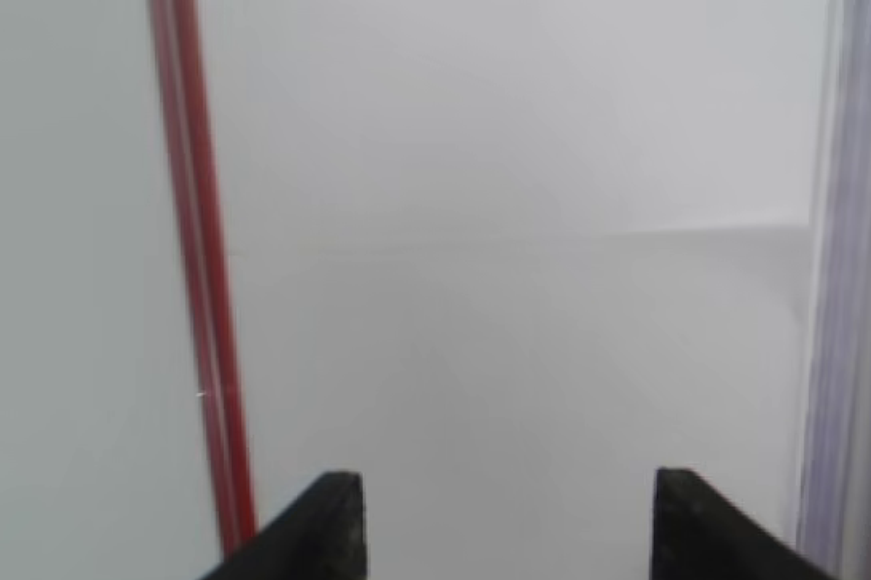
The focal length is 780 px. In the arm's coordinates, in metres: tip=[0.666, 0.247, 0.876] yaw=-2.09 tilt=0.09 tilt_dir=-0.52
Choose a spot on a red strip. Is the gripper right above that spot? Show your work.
Red strip: pixel (176, 32)
Spot straight below the gripper: (504, 350)
Error right in the picture ≈ -0.078 m
Error up in the picture ≈ 0.081 m
Picture right, in the arm's axes = (cos(yaw), sin(yaw)) = (cos(-2.09), sin(-2.09)) = (-0.496, -0.868)
Picture up, in the arm's axes = (-sin(yaw), cos(yaw)) = (0.868, -0.496)
Move = error right · picture right + error up · picture up = -0.078 · (-0.496, -0.868) + 0.081 · (0.868, -0.496) = (0.109, 0.028) m
Target = tip + move = (0.666, 0.247) + (0.109, 0.028) = (0.775, 0.275) m
Distance to move = √(0.109² + 0.028²) = 0.113 m
Lined up (within 0.02 m)? 0.113 ≥ 0.02, so no
